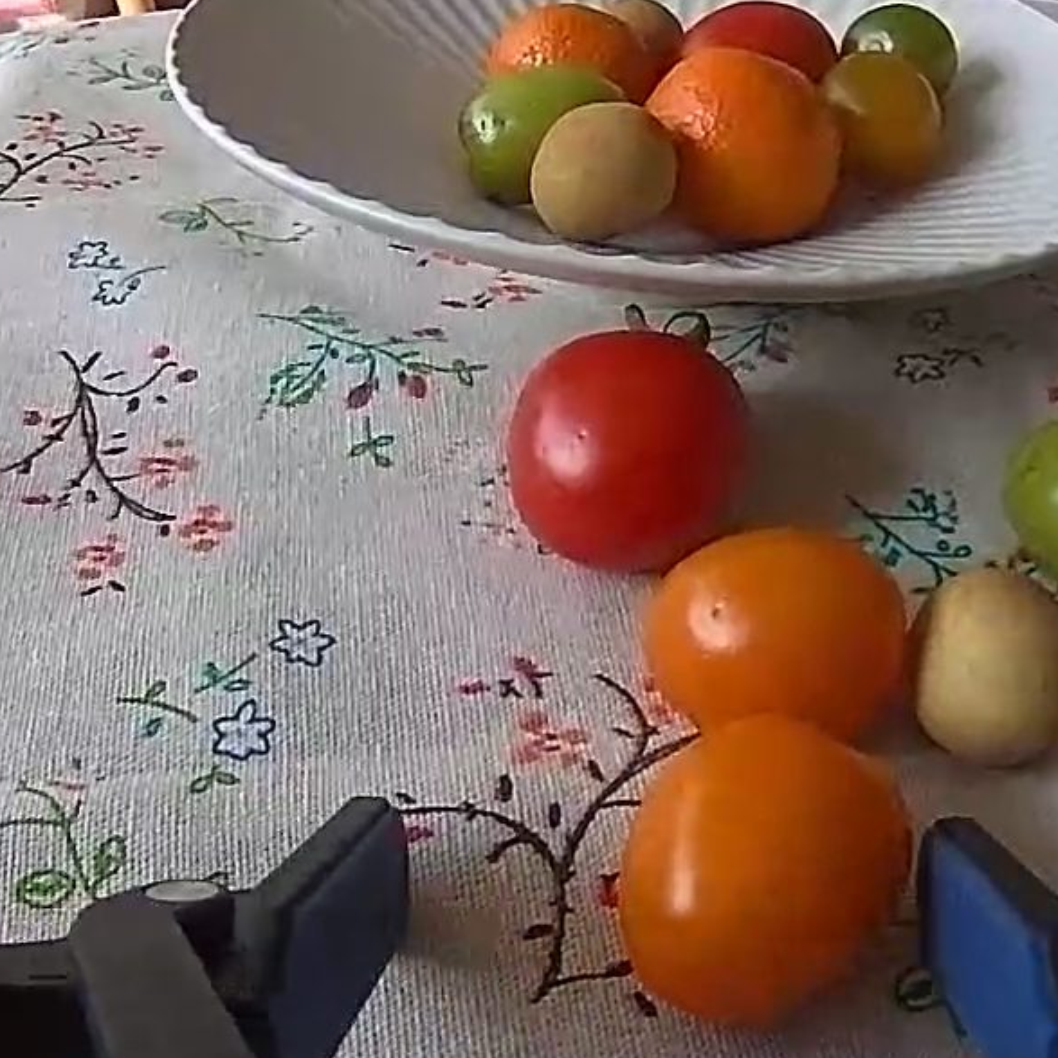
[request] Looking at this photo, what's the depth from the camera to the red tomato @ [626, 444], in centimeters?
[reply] Roughly 19.1 centimeters from the viewpoint.
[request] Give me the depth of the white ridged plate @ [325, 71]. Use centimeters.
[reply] About 27.3 centimeters.
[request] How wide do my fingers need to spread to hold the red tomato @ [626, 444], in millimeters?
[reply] roughly 35 millimeters
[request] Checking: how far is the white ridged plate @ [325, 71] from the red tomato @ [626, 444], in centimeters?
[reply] 13.7 centimeters or so.
